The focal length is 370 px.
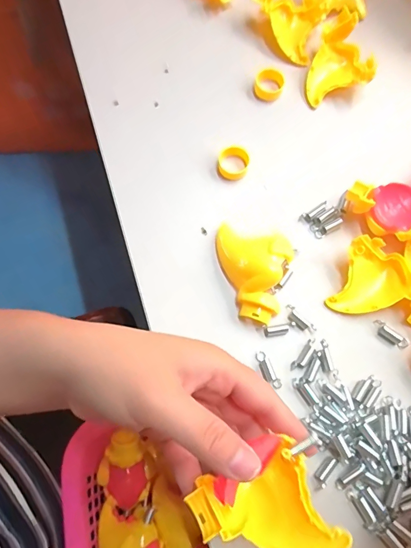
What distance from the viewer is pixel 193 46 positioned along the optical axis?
1.141 feet

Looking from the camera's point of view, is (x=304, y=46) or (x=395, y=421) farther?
(x=304, y=46)

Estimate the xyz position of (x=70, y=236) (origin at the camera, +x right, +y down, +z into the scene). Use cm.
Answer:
(-49.0, -13.5, 135.4)

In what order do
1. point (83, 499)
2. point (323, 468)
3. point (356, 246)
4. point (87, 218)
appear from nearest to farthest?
point (323, 468), point (356, 246), point (83, 499), point (87, 218)

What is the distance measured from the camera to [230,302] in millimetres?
284

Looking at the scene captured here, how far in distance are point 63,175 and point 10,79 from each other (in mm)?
392

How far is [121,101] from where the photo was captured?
0.33m

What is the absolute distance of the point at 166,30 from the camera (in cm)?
35.1

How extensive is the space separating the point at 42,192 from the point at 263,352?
1190 mm

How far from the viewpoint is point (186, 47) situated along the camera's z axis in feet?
1.14

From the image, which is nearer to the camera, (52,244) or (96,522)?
(96,522)

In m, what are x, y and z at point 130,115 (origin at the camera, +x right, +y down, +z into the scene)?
(-0.066, -0.141, 0.332)

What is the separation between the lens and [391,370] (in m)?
0.27

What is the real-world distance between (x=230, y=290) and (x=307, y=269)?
0.06 m

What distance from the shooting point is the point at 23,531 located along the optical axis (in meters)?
0.30

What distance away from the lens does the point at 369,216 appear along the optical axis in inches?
11.40

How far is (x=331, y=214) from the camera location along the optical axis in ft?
0.98

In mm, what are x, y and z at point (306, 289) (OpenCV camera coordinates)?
(77, 12, 287)

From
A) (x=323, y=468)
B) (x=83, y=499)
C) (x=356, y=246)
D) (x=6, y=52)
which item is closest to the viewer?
(x=323, y=468)

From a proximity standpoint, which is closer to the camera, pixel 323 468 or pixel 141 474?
pixel 323 468

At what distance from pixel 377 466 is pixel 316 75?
1.030ft

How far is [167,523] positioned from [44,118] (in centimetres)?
93.5

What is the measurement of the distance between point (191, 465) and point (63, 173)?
3.850ft
